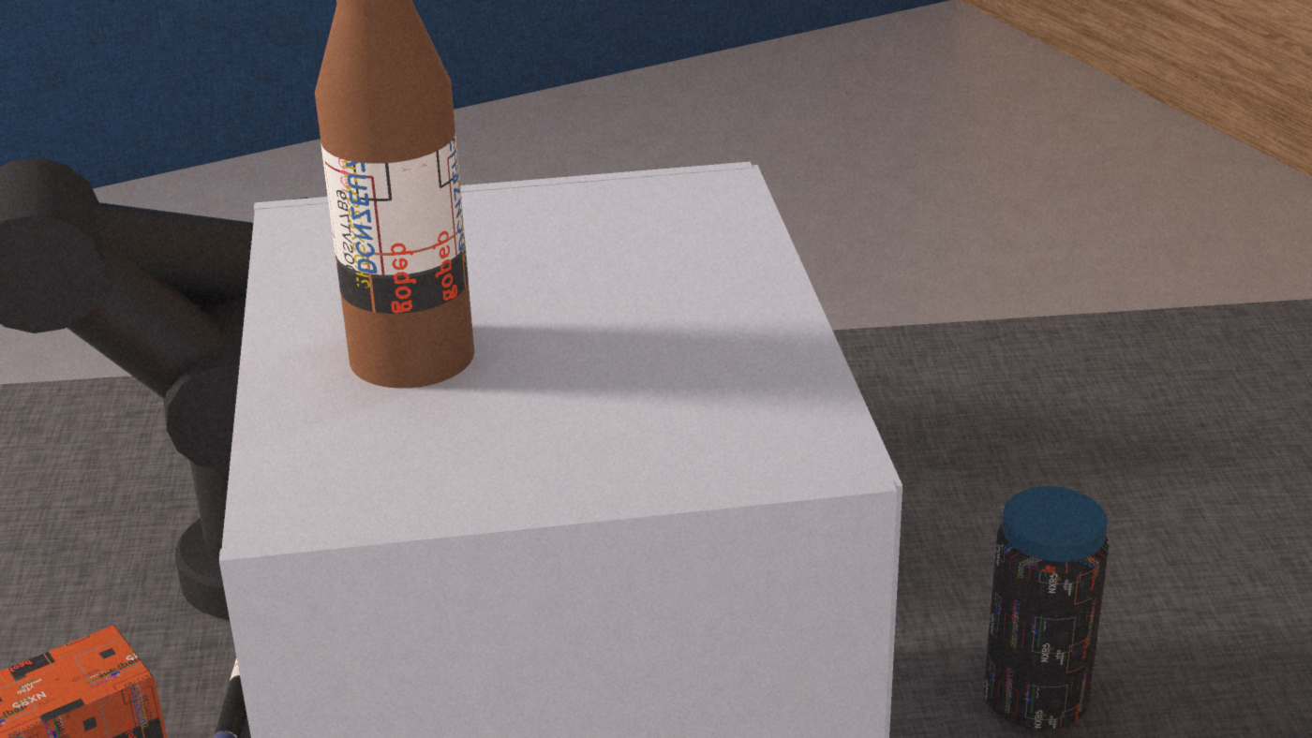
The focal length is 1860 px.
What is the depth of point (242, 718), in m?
1.202
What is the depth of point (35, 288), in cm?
114.7
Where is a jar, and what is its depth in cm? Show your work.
Position in the image: (1046, 607)
Opposite edges: (990, 603), (1099, 612)
Size in the image = √((1099 − 990)² + (612 − 603)²) = 109 px
Actual size ≈ 6.6 cm
Depth = focal length × actual size / size in the image = 1860 × 6.6 / 109 = 112.6 cm
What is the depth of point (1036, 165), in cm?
399.4
